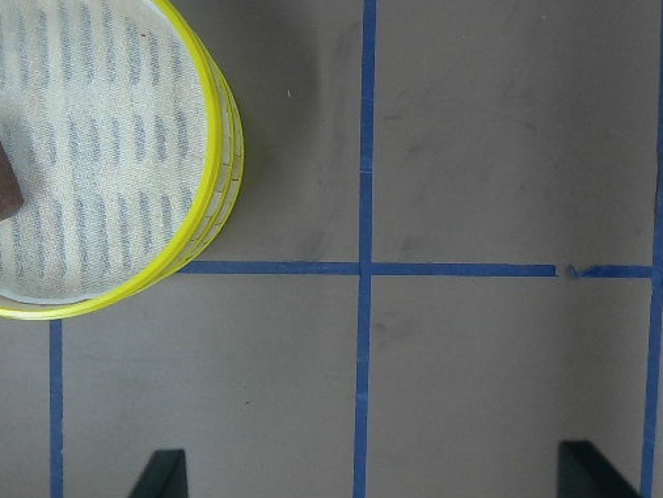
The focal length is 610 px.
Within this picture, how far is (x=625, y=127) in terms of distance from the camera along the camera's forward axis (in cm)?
47.9

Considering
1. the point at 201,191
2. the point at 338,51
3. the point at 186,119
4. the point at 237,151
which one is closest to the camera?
the point at 201,191

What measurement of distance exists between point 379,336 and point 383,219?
93mm

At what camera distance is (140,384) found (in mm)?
485

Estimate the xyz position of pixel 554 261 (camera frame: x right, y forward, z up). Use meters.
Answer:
(0.179, 0.487, -0.010)

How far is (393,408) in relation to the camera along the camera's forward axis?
49.3cm

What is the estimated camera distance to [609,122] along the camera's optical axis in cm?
47.8

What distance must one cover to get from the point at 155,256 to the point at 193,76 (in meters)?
0.117

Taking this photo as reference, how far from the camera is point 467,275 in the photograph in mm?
485

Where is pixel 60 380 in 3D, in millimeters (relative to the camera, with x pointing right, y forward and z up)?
(-215, 482, -104)

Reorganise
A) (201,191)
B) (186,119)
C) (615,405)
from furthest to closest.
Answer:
(615,405)
(186,119)
(201,191)

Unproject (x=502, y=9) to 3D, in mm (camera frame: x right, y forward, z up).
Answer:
(134, 468, 187)

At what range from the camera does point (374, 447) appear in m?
0.495

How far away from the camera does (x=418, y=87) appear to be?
0.471 m

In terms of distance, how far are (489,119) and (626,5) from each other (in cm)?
14.0

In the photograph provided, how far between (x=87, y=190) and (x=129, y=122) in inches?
2.02

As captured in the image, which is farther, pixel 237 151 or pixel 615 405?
pixel 615 405

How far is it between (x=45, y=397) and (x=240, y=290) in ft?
0.582

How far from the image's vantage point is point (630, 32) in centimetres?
47.2

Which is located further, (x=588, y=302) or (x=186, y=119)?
(x=588, y=302)

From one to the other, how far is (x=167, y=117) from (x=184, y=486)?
28.4 centimetres

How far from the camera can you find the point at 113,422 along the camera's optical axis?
487 millimetres

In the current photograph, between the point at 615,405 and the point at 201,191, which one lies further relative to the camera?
the point at 615,405
